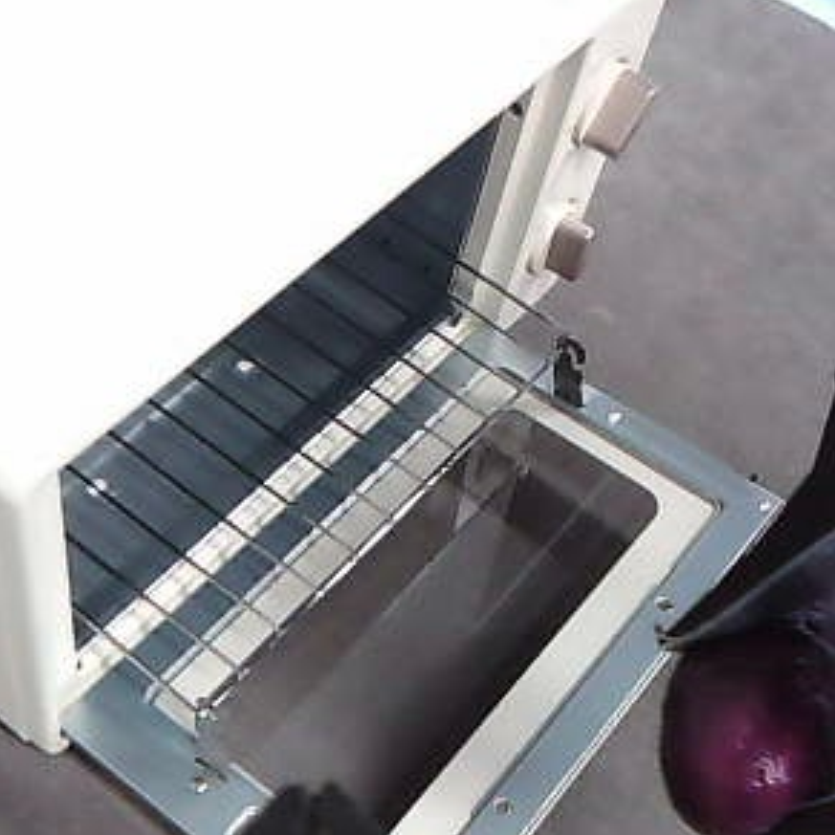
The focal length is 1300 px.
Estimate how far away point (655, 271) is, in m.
0.715
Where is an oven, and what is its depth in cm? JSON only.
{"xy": [4, 136], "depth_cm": 41.6}
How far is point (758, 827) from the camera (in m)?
0.309
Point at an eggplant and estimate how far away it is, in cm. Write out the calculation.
Position in the image: (767, 721)
Endpoints: (736, 633), (801, 808)
Span in pixels = sqrt((801 - 736)^2 + (808 - 633)^2) = 187 px
Real span: about 4.5 cm
Depth = focal length * real span / span in pixels = 1300 * 4.5 / 187 = 31.3 cm
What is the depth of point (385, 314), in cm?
62.9
